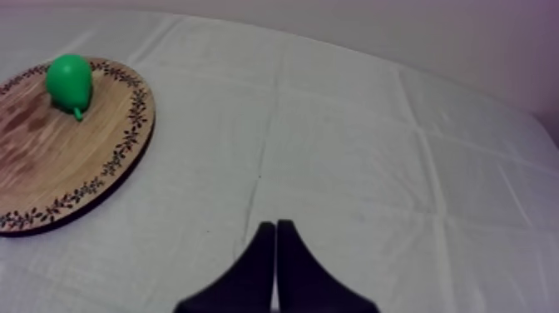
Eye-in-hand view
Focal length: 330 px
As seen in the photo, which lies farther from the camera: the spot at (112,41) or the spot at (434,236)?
spot at (112,41)

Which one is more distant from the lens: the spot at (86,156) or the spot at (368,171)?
spot at (368,171)

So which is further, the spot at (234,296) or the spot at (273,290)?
spot at (273,290)

